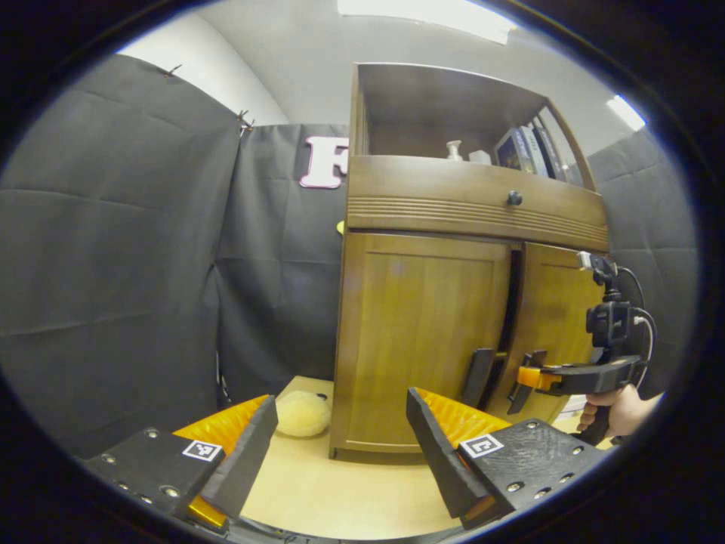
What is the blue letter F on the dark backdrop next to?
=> The letter is pink and white, not blue; it's next to the cabinet.
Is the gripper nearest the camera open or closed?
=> The gripper is open.
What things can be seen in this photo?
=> Wooden cabinet, books, fluffy yellow object, letter F, black curtains, grippers, hand
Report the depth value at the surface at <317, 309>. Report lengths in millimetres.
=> ~952 millimetres
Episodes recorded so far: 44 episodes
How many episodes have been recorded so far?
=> So far, 44 episodes have been recorded.
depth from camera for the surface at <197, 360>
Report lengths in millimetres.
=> ~713 millimetres
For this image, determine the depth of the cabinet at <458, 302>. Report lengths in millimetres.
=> ~388 millimetres
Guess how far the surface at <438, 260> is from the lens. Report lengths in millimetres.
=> ~388 millimetres
